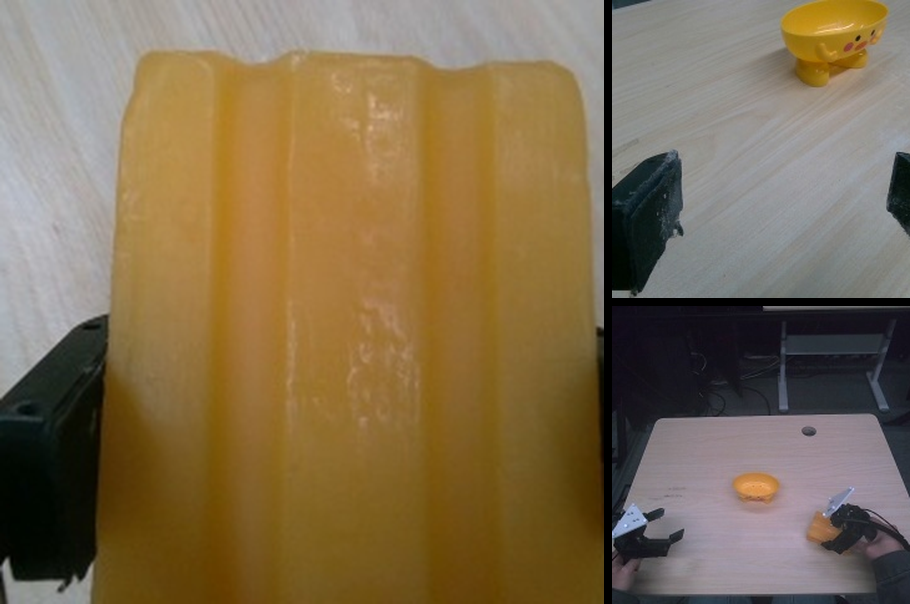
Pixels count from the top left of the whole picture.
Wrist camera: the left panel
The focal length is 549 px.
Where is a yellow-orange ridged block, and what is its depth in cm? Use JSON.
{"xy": [353, 328], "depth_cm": 6.7}
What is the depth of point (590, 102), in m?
0.12
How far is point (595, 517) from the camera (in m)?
0.07
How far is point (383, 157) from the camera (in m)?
0.07
